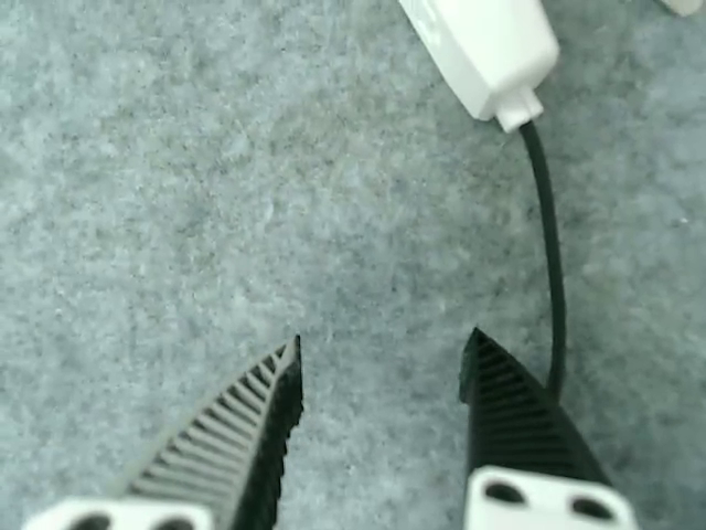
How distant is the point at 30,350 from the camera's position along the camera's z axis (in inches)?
6.07

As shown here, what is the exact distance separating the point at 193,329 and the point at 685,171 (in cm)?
14.5

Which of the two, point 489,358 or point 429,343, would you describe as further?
point 429,343

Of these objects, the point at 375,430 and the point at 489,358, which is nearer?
the point at 489,358

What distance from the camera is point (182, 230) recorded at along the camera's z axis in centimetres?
15.0

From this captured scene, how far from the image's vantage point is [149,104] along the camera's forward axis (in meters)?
0.153

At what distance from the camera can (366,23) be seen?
14.8 centimetres

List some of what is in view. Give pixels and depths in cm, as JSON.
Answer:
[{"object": "long socket", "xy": [485, 44], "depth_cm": 11.6}]

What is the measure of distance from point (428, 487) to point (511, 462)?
0.061 meters

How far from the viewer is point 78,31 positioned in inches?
6.21

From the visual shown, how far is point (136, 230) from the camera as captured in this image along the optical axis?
0.152 metres

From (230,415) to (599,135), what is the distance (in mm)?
121

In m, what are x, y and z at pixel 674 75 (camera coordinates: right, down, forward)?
(0.089, -0.052, 0.137)

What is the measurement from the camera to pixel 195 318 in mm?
149

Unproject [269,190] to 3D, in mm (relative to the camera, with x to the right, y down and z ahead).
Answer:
(-24, -23, 148)

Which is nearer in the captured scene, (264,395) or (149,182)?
(264,395)

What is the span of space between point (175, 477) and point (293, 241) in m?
0.080

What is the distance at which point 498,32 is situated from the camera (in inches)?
4.53
